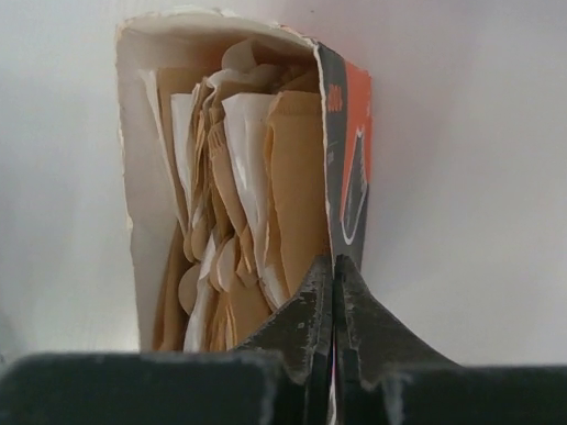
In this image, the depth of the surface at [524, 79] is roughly 21.9 centimetres.
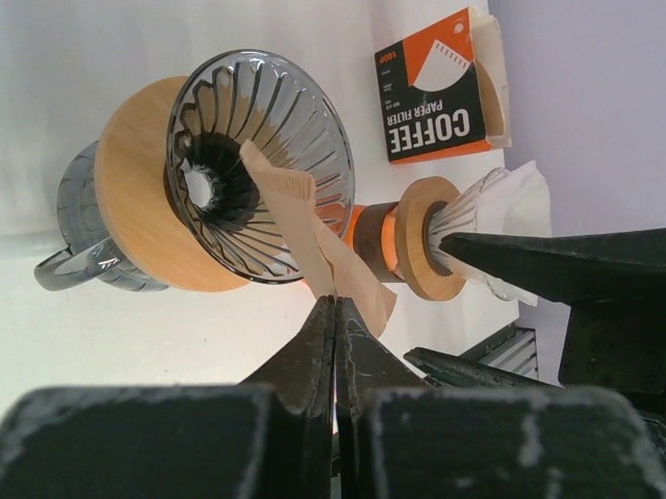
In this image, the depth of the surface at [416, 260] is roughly 33.3 centimetres.
